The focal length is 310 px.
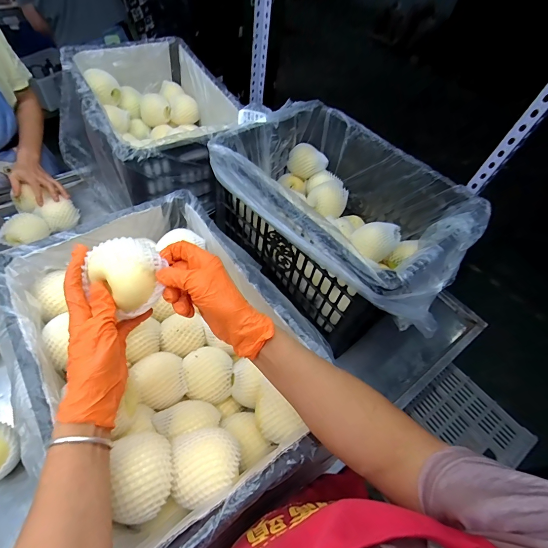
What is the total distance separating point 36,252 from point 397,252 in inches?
26.90

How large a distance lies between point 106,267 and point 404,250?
0.59 metres

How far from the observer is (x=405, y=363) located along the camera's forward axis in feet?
2.37

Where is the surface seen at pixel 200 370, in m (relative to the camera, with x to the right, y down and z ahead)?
(-0.120, 0.157, 0.490)

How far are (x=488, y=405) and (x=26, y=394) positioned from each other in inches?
40.69

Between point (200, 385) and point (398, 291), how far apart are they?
0.35 m

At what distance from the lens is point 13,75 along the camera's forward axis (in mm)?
763

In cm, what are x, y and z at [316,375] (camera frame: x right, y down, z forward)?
(4.6, 11.4, 34.6)

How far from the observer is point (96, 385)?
0.30 metres

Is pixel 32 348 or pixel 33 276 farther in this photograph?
pixel 33 276

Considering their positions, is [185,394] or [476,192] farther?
[476,192]

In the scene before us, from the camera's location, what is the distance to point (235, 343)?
1.166 feet

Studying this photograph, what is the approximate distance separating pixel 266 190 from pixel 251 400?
374 mm

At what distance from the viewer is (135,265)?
349 millimetres

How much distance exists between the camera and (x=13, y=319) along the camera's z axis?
0.39 m

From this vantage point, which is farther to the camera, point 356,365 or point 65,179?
point 65,179

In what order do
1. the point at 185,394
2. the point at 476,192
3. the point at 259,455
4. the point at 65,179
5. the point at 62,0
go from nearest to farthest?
the point at 259,455
the point at 185,394
the point at 476,192
the point at 65,179
the point at 62,0

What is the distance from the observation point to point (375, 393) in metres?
0.35

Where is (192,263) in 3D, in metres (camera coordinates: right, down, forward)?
(-0.100, -0.012, 0.373)

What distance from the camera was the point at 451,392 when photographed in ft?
2.92

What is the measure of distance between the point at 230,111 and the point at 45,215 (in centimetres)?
52.8

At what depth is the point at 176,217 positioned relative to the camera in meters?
0.58

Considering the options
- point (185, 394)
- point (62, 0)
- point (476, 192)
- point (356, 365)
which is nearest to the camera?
point (185, 394)
